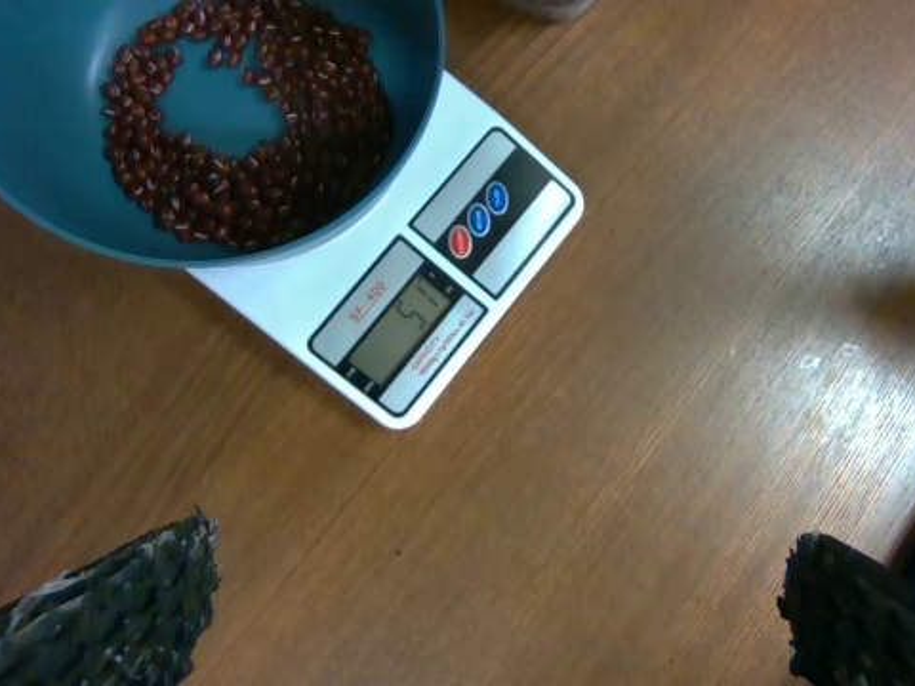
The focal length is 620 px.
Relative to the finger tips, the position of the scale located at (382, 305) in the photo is higher.
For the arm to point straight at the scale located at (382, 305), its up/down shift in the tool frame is 3.9 cm down.
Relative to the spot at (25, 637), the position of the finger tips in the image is higher.
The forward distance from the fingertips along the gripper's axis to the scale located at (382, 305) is 19.6 cm.
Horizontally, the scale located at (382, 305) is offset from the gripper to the left.
